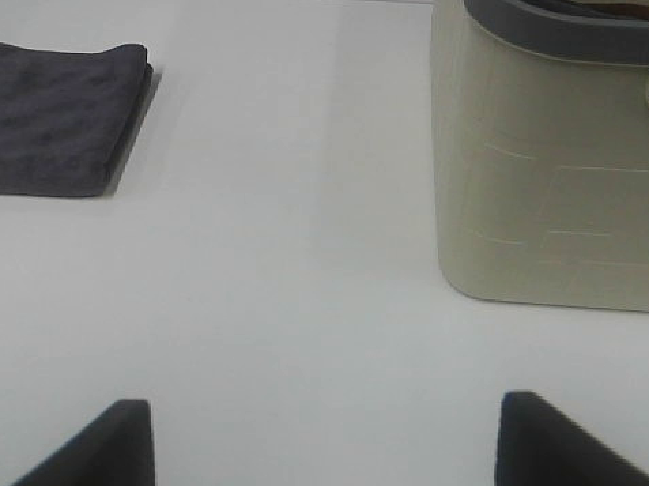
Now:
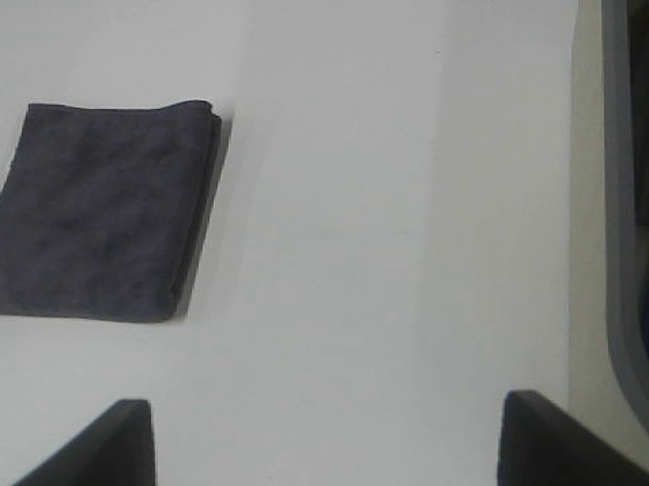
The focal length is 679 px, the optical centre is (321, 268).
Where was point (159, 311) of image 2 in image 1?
[93, 179]
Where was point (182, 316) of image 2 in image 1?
[112, 194]
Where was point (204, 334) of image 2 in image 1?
[131, 205]
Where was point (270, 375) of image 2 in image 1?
[191, 232]
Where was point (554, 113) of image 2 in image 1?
[418, 81]
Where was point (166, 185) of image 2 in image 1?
[104, 98]
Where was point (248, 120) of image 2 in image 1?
[175, 75]
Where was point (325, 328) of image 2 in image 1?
[241, 202]
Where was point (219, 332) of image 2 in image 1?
[145, 204]
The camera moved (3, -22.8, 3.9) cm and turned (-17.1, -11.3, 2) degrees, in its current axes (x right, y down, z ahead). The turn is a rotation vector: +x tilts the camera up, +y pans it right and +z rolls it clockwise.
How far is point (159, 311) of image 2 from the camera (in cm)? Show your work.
Same point in image 1: (93, 179)
Lens distortion: small
Without the rotation = (93, 179) rotated by (17.1, 11.3, -2) degrees = (216, -27)
Shift in y = -27 - 311 = -338 px
Pixels from centre = -27 - 268 = -295 px
Depth = (focal length * move down - pixels from centre * move ahead) / shift = (679 * (-22.8) - (-295) * 3.9) / (-338) = (-15481.2 - (-1150.5)) / (-338) = -14330.7 / (-338) = 42.4 cm
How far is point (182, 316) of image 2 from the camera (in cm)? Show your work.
Same point in image 1: (112, 194)
Lens distortion: small
Without the rotation = (112, 194) rotated by (17.1, 11.3, -2) degrees = (236, -12)
Shift in y = -12 - 316 = -328 px
Pixels from centre = -12 - 268 = -280 px
Depth = (focal length * move down - pixels from centre * move ahead) / shift = (679 * (-22.8) - (-280) * 3.9) / (-328) = (-15481.2 - (-1092)) / (-328) = -14389.2 / (-328) = 43.9 cm
